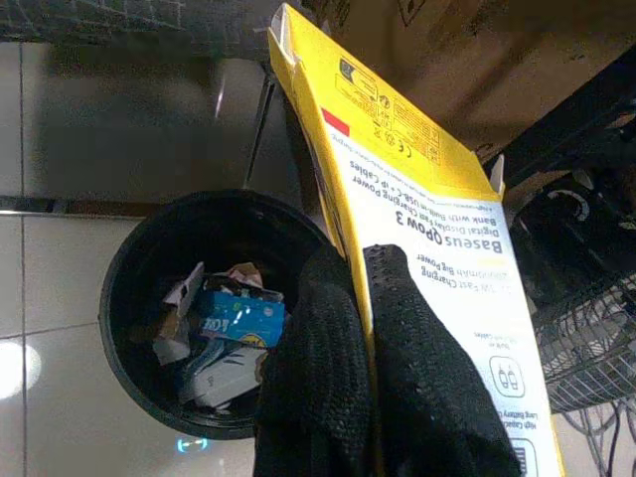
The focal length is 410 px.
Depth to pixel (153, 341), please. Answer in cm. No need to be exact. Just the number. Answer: 49
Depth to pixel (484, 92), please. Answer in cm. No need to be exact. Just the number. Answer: 47
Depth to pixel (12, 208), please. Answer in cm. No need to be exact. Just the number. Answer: 63
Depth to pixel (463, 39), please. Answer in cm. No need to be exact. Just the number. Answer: 40
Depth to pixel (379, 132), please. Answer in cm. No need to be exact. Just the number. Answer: 13
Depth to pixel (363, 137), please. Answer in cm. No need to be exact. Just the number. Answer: 12
